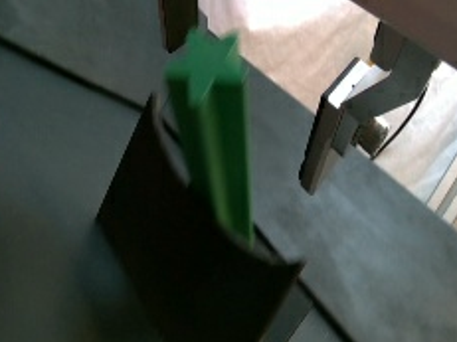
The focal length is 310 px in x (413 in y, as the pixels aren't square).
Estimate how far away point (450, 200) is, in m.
0.446
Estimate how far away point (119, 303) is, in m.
0.166
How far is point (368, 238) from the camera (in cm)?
38.3
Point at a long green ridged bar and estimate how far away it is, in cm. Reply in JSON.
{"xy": [206, 85], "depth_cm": 12.0}
